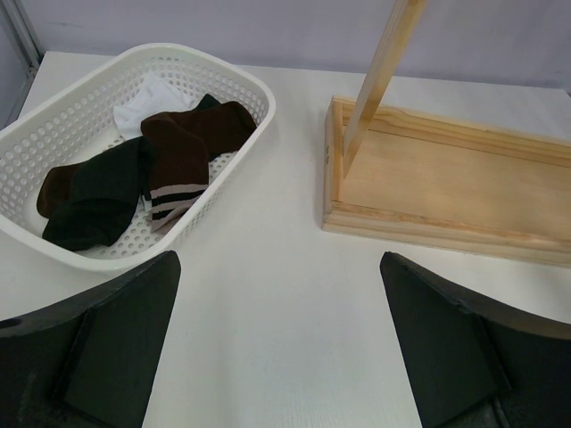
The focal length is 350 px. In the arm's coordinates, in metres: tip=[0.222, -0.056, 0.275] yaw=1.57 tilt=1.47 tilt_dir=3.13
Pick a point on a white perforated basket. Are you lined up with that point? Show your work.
White perforated basket: at (45, 134)
Spot straight below the gripper: (244, 375)
Offset right in the picture ≈ -0.269 m
Offset up in the picture ≈ 0.253 m
Picture right, in the arm's axes = (cos(yaw), sin(yaw)) = (cos(1.57), sin(1.57)) = (0.001, 1.000)
Picture up, in the arm's axes = (-sin(yaw), cos(yaw)) = (-1.000, 0.001)
Move = offset right × picture right + offset up × picture up = -0.269 × (0.001, 1.000) + 0.253 × (-1.000, 0.001) = (-0.253, -0.269) m
Target = tip + move = (0.222, -0.056) + (-0.253, -0.269) = (-0.031, -0.325) m
Distance to move = √((-0.253)² + (-0.269)²) = 0.369 m
Lined up (within 0.02 m)? 0.369 ≥ 0.02, so no
